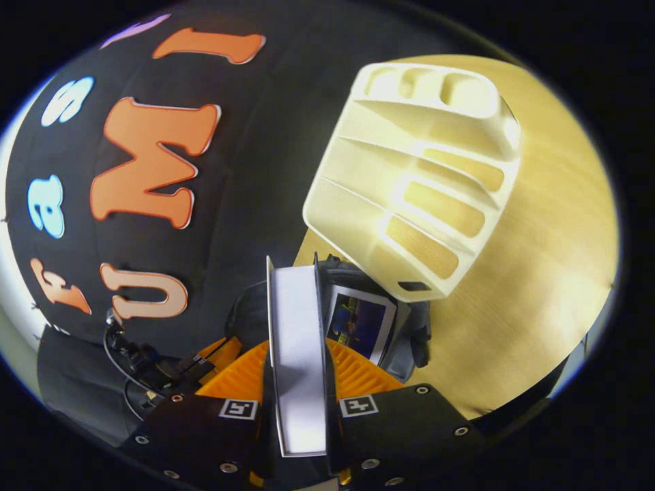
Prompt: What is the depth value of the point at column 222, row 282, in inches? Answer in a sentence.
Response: The range from the camera to the point at column 222, row 282 is 24.6 inches.

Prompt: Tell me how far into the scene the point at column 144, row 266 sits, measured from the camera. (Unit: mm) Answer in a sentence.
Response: The point at column 144, row 266 is at a depth of 465 millimeters.

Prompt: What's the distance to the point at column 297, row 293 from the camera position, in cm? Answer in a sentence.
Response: The range from the camera to the point at column 297, row 293 is 13.5 centimeters.

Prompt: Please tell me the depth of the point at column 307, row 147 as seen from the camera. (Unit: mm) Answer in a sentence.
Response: The point at column 307, row 147 appears at a camera distance of 564 millimeters.

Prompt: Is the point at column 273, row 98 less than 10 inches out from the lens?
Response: no

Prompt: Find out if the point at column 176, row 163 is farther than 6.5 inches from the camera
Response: yes

